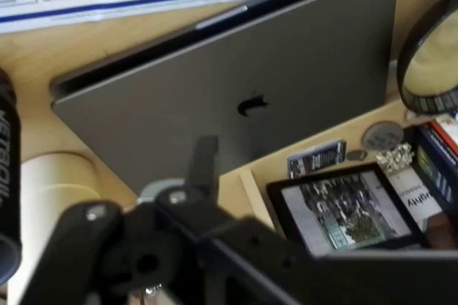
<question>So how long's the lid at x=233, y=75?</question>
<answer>I'd put the lid at x=233, y=75 at 36.8 cm.</answer>
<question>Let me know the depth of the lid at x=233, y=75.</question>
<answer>Looks like 49.3 cm.</answer>
